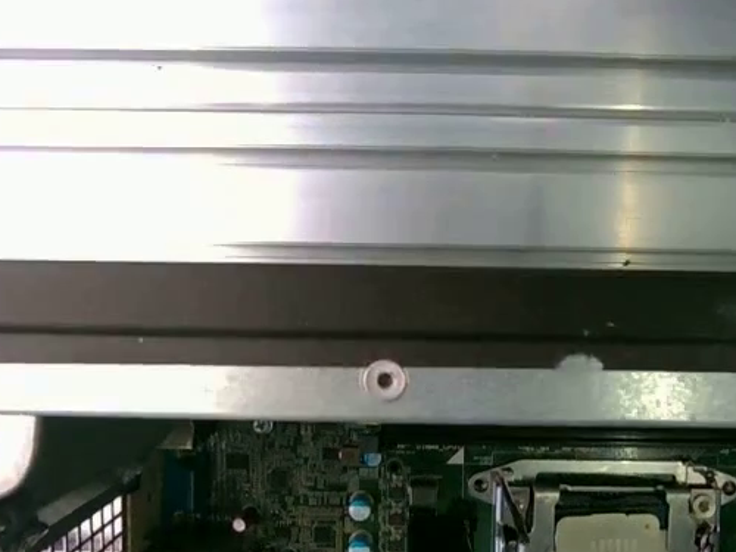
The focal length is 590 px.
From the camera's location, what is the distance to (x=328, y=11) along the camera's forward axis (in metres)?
0.241

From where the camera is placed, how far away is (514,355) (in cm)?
6.7

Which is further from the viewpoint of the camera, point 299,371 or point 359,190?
point 359,190

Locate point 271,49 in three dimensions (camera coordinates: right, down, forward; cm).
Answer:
(-3.8, -9.1, 24.2)

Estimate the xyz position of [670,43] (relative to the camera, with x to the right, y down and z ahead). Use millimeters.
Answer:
(124, -95, 236)

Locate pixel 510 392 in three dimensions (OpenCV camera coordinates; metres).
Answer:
(0.017, 0.014, 0.067)

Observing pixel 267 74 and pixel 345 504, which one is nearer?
pixel 345 504

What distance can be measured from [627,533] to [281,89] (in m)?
0.216

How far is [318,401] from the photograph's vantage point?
6.8 centimetres

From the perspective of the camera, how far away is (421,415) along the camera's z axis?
0.068 m

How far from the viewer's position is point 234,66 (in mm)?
242

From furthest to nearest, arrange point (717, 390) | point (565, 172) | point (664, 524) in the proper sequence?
point (565, 172), point (664, 524), point (717, 390)

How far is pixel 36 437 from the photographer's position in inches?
2.84

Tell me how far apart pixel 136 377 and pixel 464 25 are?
0.704ft

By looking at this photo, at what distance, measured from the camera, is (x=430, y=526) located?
0.137 meters

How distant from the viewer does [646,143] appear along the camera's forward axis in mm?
235

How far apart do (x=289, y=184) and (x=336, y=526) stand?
136 millimetres

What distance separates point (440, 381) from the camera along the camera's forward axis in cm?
6.8

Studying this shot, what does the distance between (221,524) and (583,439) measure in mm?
139

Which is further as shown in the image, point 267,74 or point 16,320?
point 267,74

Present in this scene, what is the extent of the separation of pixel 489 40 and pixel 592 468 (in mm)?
174

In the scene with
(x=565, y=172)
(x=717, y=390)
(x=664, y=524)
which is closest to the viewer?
(x=717, y=390)

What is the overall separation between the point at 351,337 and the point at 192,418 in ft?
0.071
